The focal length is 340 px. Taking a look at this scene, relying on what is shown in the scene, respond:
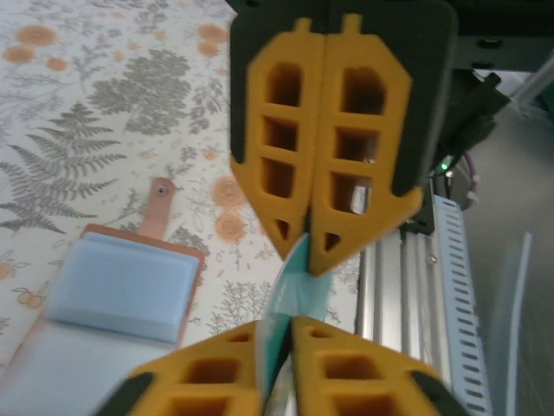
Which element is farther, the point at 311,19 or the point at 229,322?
the point at 229,322

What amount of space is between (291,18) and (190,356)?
0.256 feet

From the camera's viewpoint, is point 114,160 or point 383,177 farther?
point 114,160

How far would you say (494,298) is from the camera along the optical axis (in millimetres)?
371

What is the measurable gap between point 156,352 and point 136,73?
324 millimetres

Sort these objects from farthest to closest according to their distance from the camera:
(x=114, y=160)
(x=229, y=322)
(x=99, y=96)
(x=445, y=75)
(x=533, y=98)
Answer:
(x=533, y=98) > (x=99, y=96) > (x=114, y=160) > (x=229, y=322) > (x=445, y=75)

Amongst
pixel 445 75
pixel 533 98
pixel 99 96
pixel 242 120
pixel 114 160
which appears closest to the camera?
pixel 445 75

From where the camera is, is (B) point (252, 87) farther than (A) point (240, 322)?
No

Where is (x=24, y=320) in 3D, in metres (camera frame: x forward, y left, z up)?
(0.245, 0.180, -0.081)

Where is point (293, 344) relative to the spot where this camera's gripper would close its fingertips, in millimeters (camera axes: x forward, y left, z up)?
(-11, -3, 2)

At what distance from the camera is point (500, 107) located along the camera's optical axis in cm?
31.6

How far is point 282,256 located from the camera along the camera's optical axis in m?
0.100

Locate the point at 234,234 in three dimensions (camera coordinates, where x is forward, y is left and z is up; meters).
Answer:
(0.327, 0.038, -0.025)

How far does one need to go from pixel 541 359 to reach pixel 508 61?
368 mm

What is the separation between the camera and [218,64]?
461mm

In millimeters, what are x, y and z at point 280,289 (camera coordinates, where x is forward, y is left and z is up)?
(79, -2, -19)

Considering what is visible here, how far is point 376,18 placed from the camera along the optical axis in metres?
0.070

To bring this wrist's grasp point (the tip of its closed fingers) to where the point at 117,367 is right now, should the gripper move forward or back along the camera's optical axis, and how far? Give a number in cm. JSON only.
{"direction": "forward", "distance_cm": 14.2}

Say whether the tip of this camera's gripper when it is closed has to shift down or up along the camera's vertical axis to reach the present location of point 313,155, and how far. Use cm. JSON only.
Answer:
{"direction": "up", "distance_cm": 4.8}

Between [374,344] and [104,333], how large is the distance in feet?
0.758

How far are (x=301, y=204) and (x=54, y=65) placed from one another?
1.376ft

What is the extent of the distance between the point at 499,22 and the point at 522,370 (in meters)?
0.367

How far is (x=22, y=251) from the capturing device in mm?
268

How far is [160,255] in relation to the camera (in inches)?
11.18

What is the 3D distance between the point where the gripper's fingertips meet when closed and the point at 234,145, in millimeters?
54

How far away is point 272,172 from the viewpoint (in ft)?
0.325

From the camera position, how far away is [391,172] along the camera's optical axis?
7.8cm
